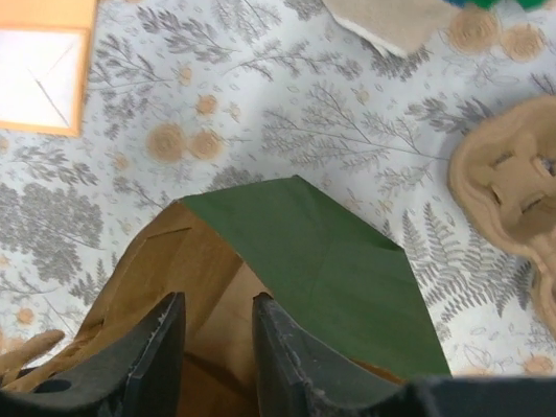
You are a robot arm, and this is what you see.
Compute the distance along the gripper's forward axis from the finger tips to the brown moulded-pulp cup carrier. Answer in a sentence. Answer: Projected onto the approach axis, the distance from the fingertips to the brown moulded-pulp cup carrier comes to 198 mm.
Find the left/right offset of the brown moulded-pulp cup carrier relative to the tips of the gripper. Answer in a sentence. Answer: The lateral move that lines the hand up with the brown moulded-pulp cup carrier is 258 mm right.
